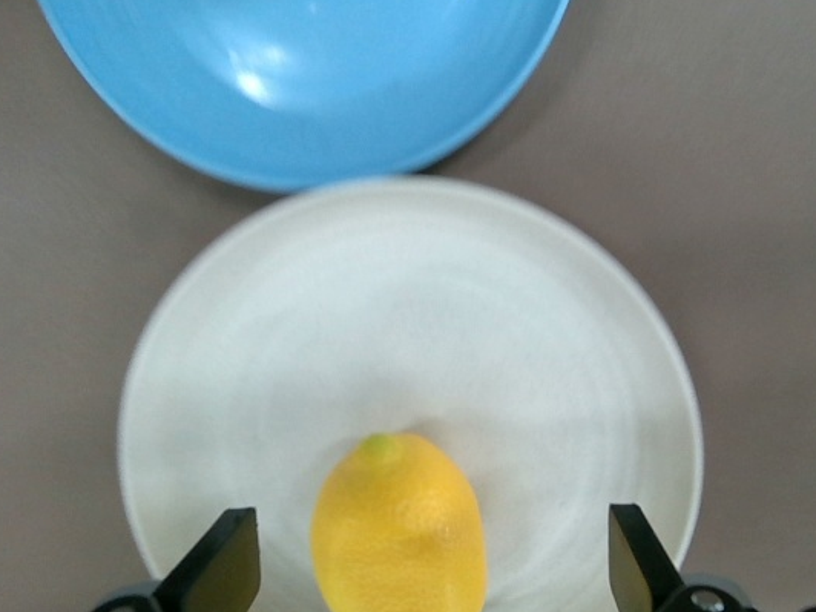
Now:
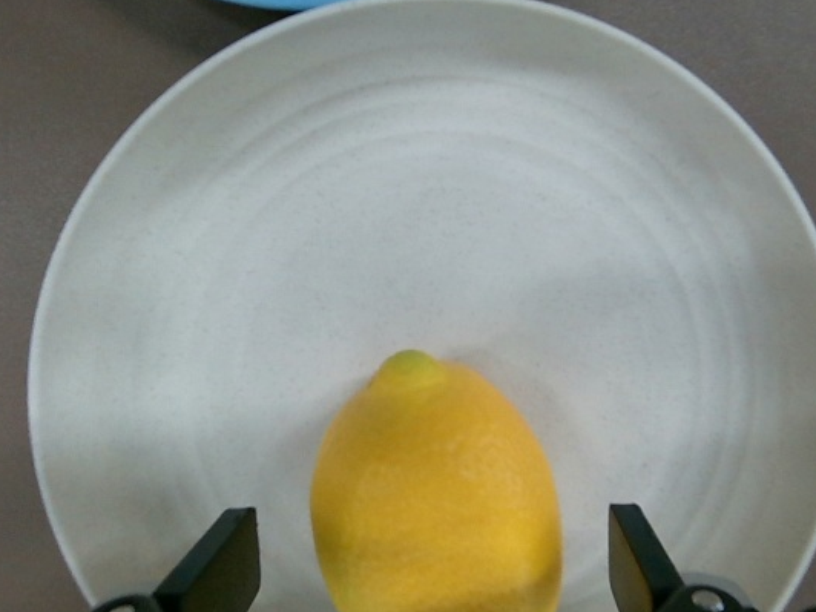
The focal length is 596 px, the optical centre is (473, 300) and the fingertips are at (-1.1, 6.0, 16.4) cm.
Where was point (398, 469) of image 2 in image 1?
[364, 522]
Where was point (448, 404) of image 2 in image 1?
[400, 476]
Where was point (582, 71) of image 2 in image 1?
[509, 226]
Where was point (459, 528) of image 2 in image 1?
[404, 561]
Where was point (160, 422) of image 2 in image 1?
[208, 465]
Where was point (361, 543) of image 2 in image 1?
[339, 568]
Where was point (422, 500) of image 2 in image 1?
[379, 543]
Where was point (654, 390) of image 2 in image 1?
[569, 449]
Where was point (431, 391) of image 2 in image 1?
[389, 467]
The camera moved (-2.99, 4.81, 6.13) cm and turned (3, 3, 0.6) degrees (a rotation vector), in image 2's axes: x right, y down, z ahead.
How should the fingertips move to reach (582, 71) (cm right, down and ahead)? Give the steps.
Same point in image 1: (509, 226)
Lens distortion: small
With the camera's turn undone = (509, 226) rotated by (-3, -3, -0.6) degrees = (477, 257)
Shift in y = 257 − 71 = 186 px
Pixels from centre = 257 − 300 = -43 px
Depth = (focal length × move down − pixels from centre × move ahead) ÷ shift = (596 × 4.81 − (-43) × 6.13) ÷ 186 = (2866.76 − (-263.59)) ÷ 186 = 3130.35 ÷ 186 = 16.8 cm
Right of the camera = (x − centre x) × depth ÷ focal length = (582 − 473) × 16.8 ÷ 596 = 3.1 cm
Down from the camera = (y − centre y) × depth ÷ focal length = (71 − 300) × 16.8 ÷ 596 = -6.5 cm
Offset = (right, down, depth) − fingertips = (3.1, -6.5, 16.8) − (-1.1, 6.0, 16.4) = (4.2, -12.5, 0.4) cm
Between the fingers? no
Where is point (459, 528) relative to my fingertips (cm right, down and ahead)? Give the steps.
Same point in image 1: (404, 561)
Lens distortion: small
With the camera's turn undone = (404, 561) rotated by (-3, -3, -0.6) degrees = (373, 602)
Shift in x = 373 − 459 = -86 px
Pixels from centre = 373 − 473 = -100 px
Depth = (focal length × move right − pixels from centre × move ahead) ÷ shift = (596 × (-2.99) − (-100) × 6.13) ÷ (-86) = (-1782.04 − (-613)) ÷ (-86) = -1169.04 ÷ (-86) = 13.6 cm
Right of the camera = (x − centre x) × depth ÷ focal length = (459 − 473) × 13.6 ÷ 596 = -0.3 cm
Down from the camera = (y − centre y) × depth ÷ focal length = (528 − 300) × 13.6 ÷ 596 = 5.2 cm
Offset = (right, down, depth) − fingertips = (-0.3, 5.2, 13.6) − (-1.1, 6.0, 16.4) = (0.8, -0.8, -2.8) cm
Between the fingers? maybe
